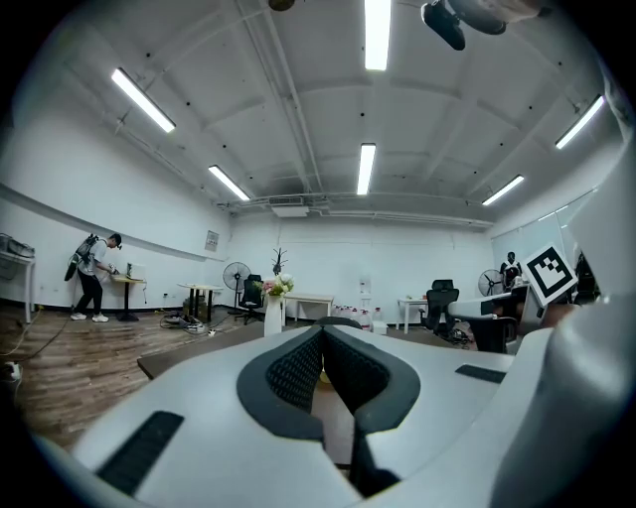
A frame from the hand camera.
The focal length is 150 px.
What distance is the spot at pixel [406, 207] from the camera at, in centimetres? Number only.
353.3
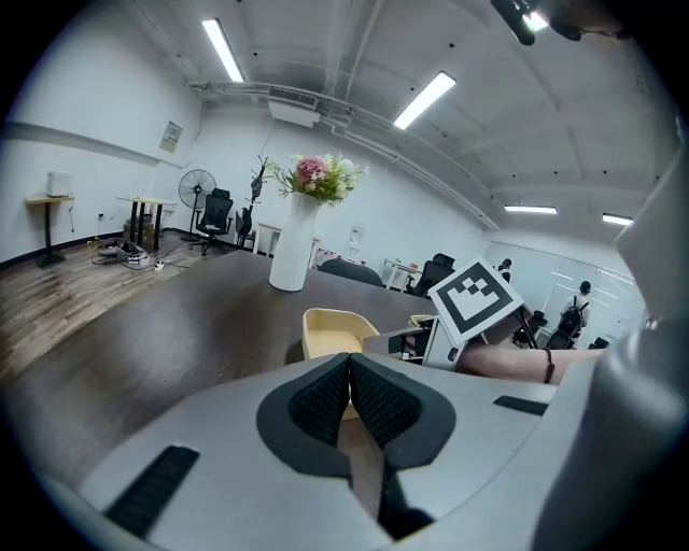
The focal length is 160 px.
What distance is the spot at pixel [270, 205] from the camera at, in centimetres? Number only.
283.2
